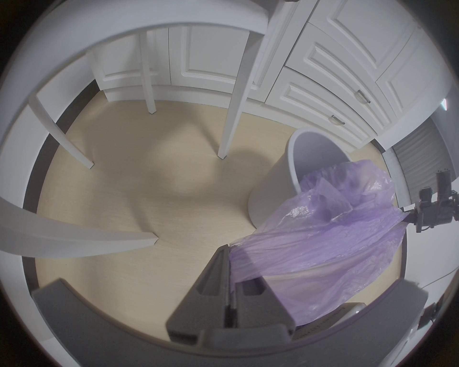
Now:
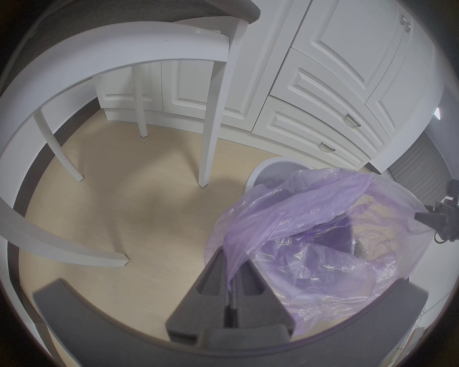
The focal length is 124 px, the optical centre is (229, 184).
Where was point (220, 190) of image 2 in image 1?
[239, 160]
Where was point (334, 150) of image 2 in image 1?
[344, 123]
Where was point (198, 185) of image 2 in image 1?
[217, 156]
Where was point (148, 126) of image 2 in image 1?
[156, 102]
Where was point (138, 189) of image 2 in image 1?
[157, 165]
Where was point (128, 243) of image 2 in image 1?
[155, 221]
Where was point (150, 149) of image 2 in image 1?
[162, 125]
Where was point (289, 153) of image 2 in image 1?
[300, 124]
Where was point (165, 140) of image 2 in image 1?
[176, 114]
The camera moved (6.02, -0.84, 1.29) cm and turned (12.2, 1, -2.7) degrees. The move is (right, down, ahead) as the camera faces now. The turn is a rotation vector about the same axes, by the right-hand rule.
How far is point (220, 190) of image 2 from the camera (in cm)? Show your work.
In image 1: (239, 160)
Lens distortion: small
Without the rotation = (239, 160) rotated by (-12.2, -1, 2.7) degrees = (237, 187)
Parallax in x = 237 - 220 = 17 px
Pixels from centre = 237 - 229 = 8 px
Depth = (focal length * move right - pixels from centre * move ahead) / parallax = (124 * 6.02 - 8 * 1.29) / 17 = (746.48 - 10.32) / 17 = 736.16 / 17 = 43.3 cm
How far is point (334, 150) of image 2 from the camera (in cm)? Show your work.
In image 1: (344, 123)
Lens distortion: too large to triangulate
Depth by eye: about 51.2 cm
